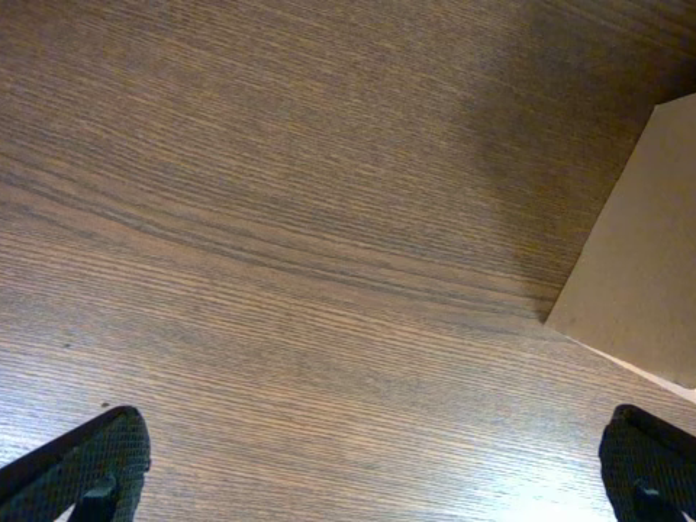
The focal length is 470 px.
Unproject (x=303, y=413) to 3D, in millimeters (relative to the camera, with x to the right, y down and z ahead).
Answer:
(-22, 78, 241)

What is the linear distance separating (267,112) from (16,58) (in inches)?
4.37

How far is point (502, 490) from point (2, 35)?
12.97 inches

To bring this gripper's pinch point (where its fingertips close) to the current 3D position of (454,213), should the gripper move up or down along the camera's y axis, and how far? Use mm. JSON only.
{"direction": "up", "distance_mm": 58}

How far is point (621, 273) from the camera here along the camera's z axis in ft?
0.68

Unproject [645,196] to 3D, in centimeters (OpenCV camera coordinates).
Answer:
(14.2, -3.1, 21.4)

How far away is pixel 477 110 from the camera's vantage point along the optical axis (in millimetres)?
234

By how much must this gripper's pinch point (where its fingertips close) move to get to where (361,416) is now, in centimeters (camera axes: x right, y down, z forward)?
(0.1, 4.7, 14.8)

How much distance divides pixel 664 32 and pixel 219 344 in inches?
11.15

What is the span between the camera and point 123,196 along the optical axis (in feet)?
0.74

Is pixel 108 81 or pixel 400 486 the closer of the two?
pixel 108 81

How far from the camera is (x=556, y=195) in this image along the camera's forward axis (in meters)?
0.24

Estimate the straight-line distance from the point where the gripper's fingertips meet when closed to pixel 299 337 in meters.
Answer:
0.15

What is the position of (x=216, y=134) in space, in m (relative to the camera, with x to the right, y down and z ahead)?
(-0.061, -0.060, 0.227)

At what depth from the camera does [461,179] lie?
0.776ft

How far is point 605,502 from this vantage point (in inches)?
10.12

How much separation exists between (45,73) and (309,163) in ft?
0.40

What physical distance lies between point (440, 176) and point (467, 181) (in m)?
0.01

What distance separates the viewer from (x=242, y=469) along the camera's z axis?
241 mm

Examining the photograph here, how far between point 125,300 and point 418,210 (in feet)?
0.48

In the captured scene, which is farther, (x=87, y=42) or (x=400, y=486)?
(x=400, y=486)

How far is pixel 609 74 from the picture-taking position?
23.7cm

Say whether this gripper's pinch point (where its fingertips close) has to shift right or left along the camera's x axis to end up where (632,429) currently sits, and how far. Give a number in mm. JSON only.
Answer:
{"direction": "right", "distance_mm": 45}

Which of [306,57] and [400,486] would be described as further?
[400,486]

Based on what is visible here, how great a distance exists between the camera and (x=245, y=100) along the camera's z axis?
0.23m
